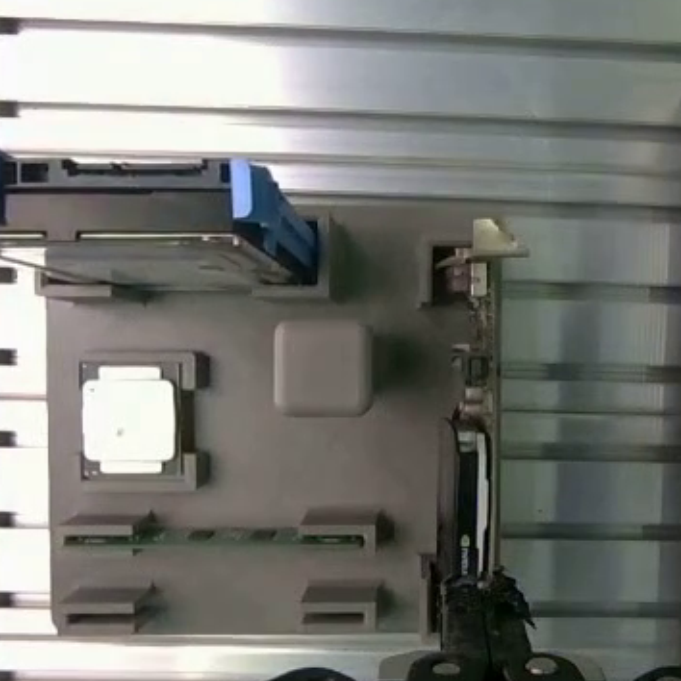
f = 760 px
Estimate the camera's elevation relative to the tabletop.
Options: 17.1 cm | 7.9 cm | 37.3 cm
37.3 cm
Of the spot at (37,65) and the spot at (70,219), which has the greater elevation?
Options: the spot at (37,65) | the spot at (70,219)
the spot at (70,219)
